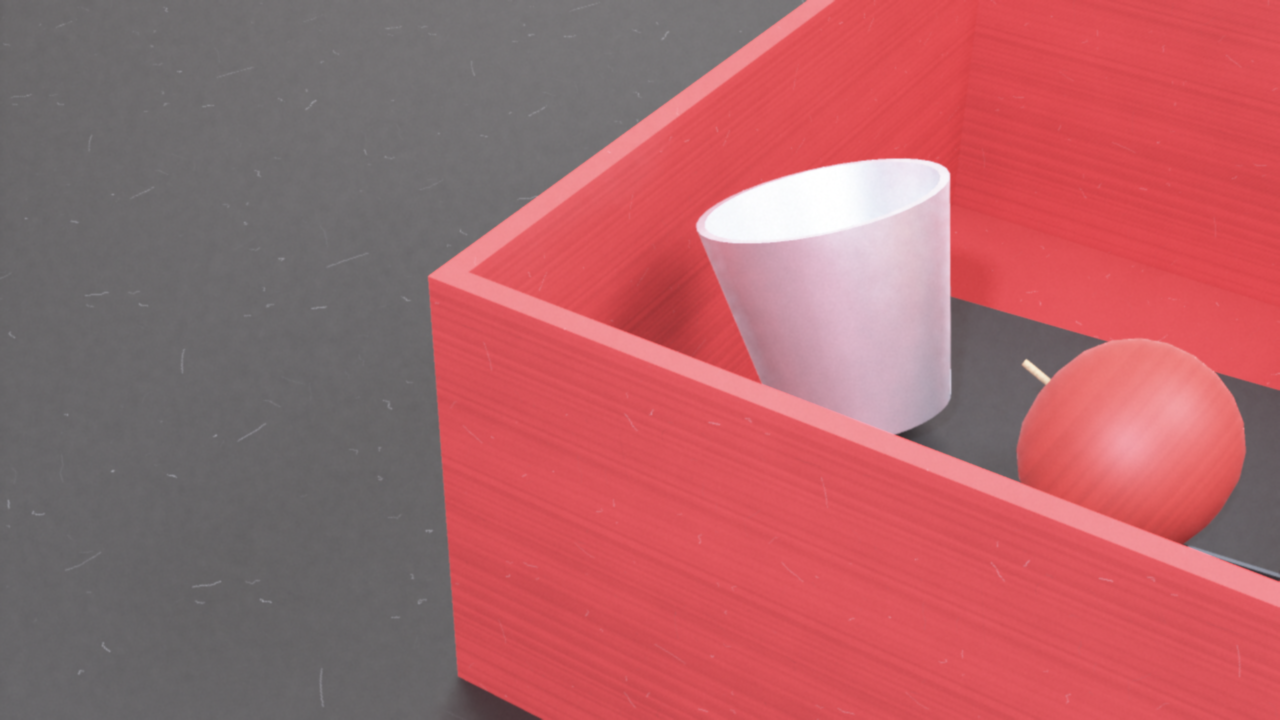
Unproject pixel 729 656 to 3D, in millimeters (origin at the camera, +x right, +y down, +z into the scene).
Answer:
(27, 91, 551)

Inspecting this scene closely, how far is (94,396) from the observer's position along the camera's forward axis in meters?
0.77

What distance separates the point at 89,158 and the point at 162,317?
0.529 ft

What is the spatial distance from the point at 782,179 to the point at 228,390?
0.915ft

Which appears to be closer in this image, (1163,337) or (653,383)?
(653,383)

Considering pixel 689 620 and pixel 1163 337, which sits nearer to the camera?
pixel 689 620

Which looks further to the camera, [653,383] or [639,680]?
[639,680]

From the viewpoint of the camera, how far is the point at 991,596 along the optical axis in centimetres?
47.8

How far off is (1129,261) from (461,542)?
0.41m

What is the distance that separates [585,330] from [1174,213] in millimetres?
416

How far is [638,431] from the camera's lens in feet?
1.72

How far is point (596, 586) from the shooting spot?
0.57m

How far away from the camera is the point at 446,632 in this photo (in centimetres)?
65.9

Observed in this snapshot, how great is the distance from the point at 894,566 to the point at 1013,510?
0.151ft

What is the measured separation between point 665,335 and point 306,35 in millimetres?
474

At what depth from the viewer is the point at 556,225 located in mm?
578

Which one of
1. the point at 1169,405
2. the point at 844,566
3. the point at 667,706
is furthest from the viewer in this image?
the point at 667,706

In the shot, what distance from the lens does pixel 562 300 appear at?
0.60 metres

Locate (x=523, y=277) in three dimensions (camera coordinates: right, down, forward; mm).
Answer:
(-37, -26, 572)

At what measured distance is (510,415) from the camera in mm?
552

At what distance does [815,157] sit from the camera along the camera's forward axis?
736 mm

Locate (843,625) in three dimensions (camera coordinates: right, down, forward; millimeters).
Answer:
(58, 76, 516)

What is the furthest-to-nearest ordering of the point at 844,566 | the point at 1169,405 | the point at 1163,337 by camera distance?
the point at 1163,337 > the point at 1169,405 > the point at 844,566
